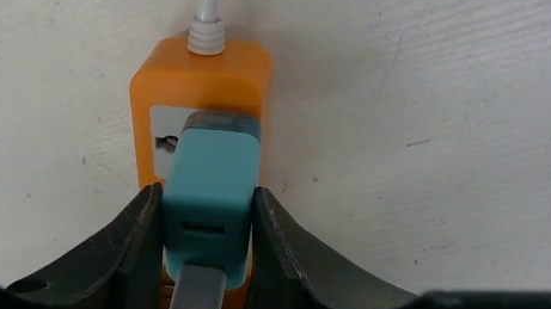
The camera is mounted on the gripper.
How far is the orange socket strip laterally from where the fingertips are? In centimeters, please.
About 0.7cm right, I think.
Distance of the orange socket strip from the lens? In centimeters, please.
Somewhere near 16.1cm.
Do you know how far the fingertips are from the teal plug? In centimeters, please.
1.2cm, roughly.
